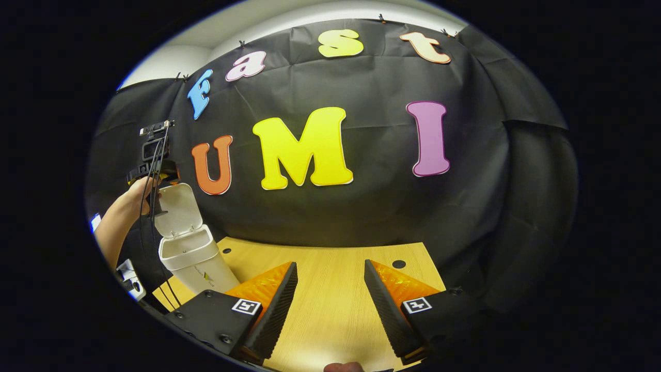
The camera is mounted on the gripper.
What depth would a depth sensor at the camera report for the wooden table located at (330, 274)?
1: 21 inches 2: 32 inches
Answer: 1
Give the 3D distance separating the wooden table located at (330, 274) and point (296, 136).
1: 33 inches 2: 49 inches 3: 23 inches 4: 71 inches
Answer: 3
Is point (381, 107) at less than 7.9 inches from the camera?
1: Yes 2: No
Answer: 2
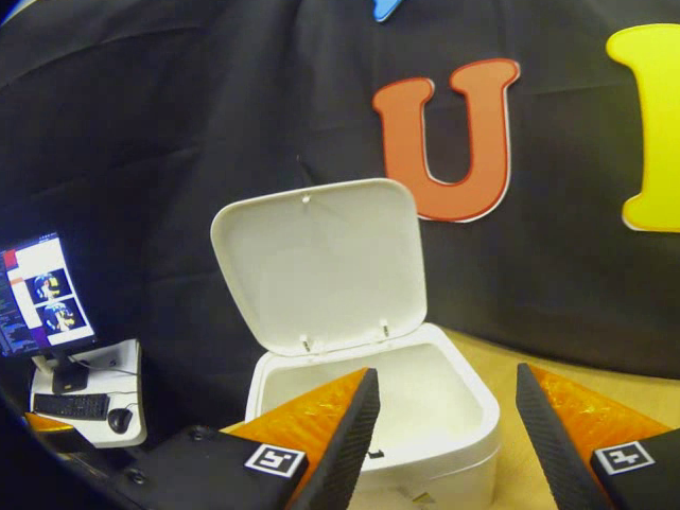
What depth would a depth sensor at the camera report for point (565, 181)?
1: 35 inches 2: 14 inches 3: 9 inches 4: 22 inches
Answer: 2
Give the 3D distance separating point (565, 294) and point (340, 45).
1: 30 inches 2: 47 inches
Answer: 1
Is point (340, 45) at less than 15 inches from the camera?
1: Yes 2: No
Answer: 2
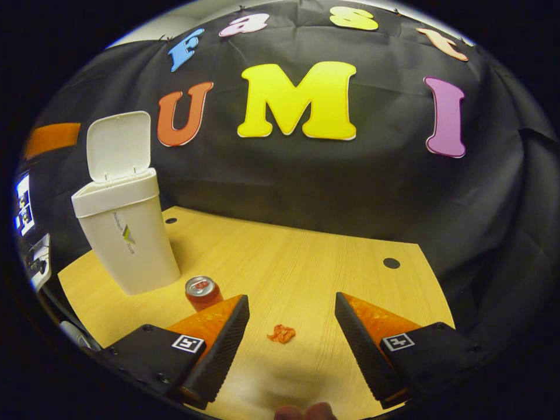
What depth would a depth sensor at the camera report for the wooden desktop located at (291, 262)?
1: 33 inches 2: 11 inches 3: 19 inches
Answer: 3
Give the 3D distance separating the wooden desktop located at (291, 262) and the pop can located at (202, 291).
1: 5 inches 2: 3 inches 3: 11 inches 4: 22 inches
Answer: 3
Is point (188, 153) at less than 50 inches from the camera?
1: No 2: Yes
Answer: 2
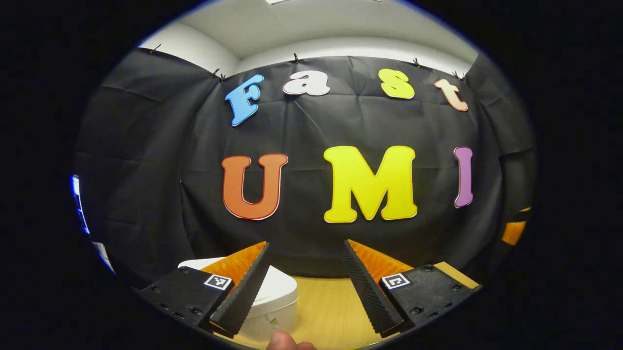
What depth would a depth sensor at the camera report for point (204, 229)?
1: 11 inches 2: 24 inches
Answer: 2
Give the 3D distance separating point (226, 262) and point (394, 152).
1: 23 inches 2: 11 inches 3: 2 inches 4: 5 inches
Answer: 1
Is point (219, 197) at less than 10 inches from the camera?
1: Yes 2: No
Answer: 2
